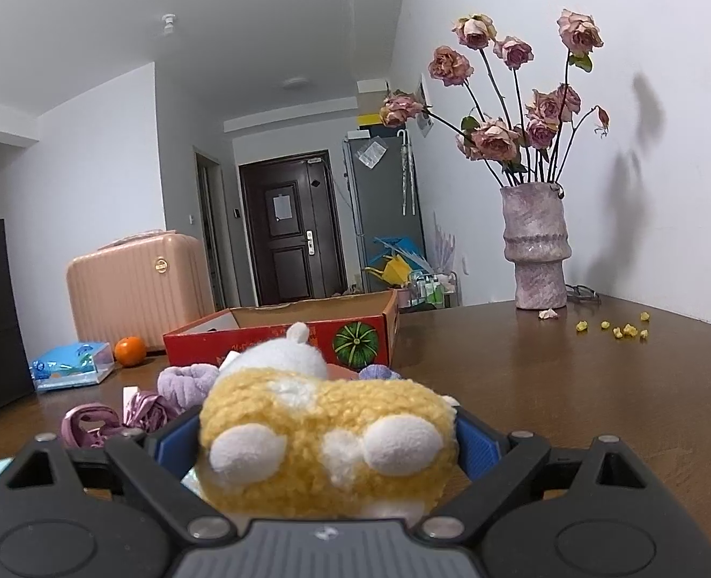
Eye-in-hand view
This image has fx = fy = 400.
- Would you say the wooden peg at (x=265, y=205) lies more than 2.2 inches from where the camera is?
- Not visible
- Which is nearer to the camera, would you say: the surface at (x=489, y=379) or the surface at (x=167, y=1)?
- The surface at (x=489, y=379)
